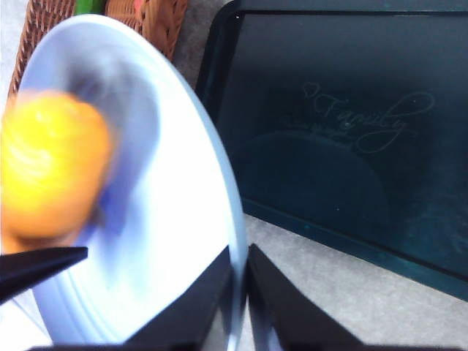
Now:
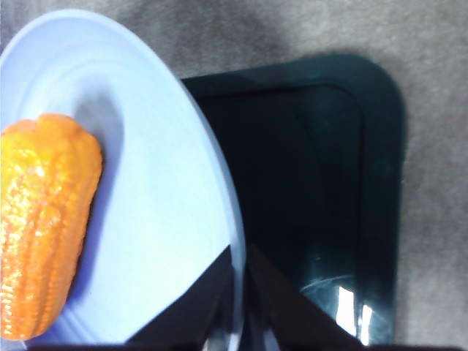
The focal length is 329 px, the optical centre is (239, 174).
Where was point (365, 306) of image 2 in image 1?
out of view
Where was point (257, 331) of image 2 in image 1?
on the gripper
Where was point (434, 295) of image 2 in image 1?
out of view
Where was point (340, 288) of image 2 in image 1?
out of view
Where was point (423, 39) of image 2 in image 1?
out of view
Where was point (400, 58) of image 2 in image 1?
out of view
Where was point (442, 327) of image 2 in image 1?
out of view
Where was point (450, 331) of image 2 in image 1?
out of view
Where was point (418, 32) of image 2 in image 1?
out of view
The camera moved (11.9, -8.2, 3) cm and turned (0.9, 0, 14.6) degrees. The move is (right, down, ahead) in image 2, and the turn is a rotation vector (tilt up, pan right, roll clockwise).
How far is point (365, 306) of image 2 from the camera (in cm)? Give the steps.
Same point in image 1: out of view, so can't triangulate
Estimated depth ≈ 12.1 cm
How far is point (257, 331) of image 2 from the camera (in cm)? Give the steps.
Same point in image 1: it moves with the camera, so can't triangulate
Estimated depth ≈ 9.6 cm
